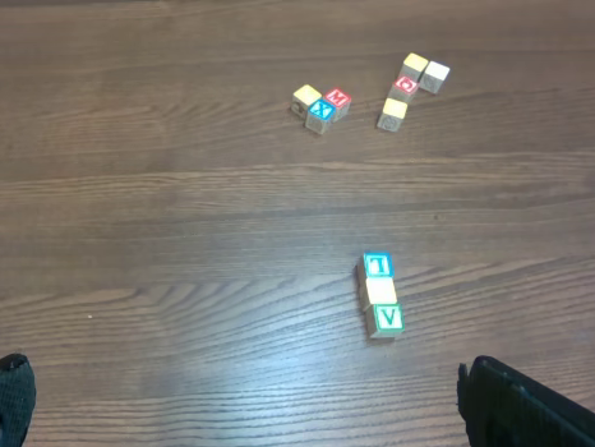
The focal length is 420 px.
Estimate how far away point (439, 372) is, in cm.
44.5
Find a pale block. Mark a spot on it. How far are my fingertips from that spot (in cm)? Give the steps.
Where the fingertips would meet: pixel (239, 377), depth ≈ 9.5 cm
Pale block: pixel (305, 96), depth ≈ 58.5 cm
Forward = object depth - fingertip depth = 58.5 - 9.5 = 49.0 cm
Right of the fingertips ≈ 8.8 cm
Down from the fingertips ≈ -22.4 cm
Straight-line distance = sqrt(forward^2 + right^2 + down^2) = sqrt(49.0^2 + 8.8^2 + (-22.4)^2) = 54.6 cm
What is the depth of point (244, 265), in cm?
49.7
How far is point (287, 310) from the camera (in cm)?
47.2
